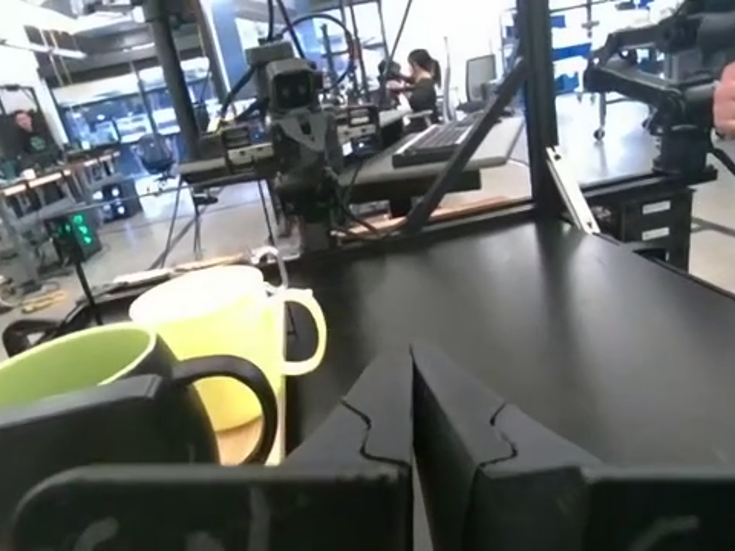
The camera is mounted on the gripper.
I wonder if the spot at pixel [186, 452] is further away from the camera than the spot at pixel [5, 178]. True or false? false
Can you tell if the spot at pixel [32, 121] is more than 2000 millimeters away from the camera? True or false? true
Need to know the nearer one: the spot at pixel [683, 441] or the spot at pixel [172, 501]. the spot at pixel [172, 501]
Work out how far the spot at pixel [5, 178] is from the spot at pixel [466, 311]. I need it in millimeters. 4537 millimeters
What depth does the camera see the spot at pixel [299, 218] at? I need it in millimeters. 748 millimeters
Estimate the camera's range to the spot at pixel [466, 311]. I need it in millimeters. 520 millimeters
